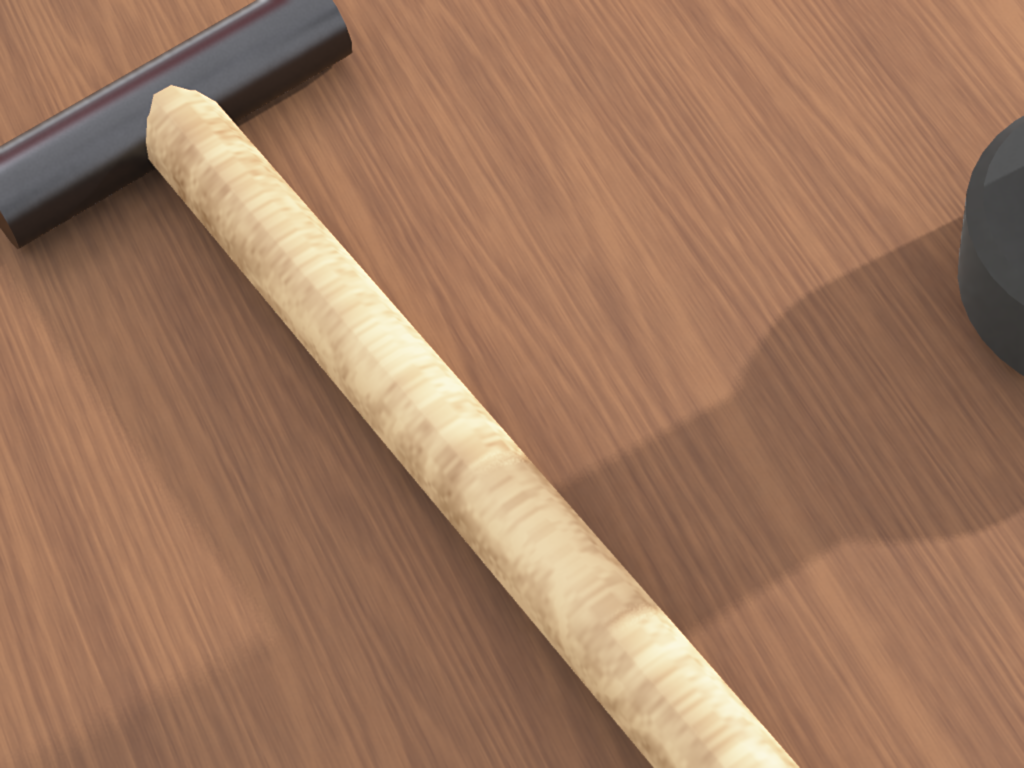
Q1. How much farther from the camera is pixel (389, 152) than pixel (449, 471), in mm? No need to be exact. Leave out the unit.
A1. 89

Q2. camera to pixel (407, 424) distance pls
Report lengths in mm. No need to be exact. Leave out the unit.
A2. 520

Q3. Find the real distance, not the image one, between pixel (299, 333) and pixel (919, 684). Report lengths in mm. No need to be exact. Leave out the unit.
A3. 179

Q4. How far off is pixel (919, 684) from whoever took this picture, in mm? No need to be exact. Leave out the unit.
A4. 493

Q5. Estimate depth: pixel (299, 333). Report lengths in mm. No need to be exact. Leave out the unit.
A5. 548

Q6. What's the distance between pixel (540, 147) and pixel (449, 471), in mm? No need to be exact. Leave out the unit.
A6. 123

